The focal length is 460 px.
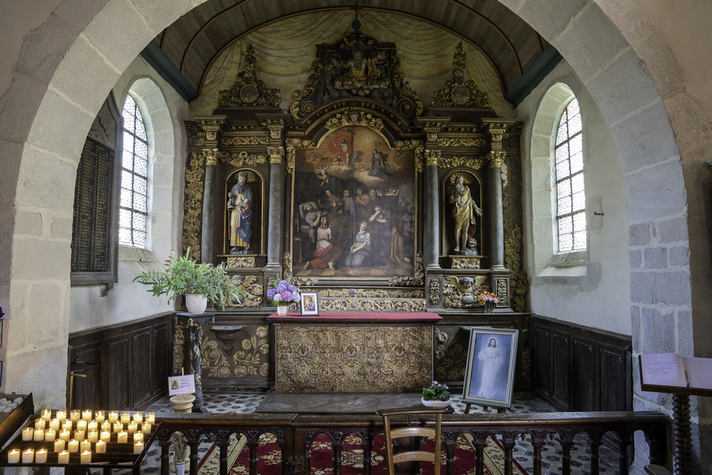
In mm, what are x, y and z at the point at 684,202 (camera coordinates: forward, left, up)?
(2705, -1948, 209)

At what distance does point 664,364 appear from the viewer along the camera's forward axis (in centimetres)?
253

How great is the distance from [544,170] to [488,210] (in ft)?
3.54

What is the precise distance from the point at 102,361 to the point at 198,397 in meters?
1.15

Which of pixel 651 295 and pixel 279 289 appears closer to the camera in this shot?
pixel 651 295

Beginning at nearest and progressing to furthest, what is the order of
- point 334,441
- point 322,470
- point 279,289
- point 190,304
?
point 334,441
point 322,470
point 190,304
point 279,289

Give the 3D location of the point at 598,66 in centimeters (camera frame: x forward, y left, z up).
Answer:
(311, -165, 116)

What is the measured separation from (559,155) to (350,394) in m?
4.82

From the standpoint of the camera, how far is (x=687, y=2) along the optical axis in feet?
9.32

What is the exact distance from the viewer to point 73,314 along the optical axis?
4.75 metres

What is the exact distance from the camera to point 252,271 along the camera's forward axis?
7.56 m

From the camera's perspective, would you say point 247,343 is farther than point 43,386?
Yes

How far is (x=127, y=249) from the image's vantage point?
6.31m

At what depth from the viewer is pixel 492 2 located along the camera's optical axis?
7156 millimetres

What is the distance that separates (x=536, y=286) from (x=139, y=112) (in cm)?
677

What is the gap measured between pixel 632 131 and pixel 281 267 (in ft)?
18.6

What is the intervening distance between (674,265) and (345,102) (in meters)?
6.09

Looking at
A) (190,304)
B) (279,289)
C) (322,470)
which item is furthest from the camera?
(279,289)

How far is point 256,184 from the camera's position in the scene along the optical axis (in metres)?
7.91

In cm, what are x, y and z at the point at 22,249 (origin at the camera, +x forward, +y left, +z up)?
(260, 190, -7)

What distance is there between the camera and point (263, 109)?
7844mm

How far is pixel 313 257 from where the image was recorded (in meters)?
7.81

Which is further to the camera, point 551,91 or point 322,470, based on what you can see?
point 551,91
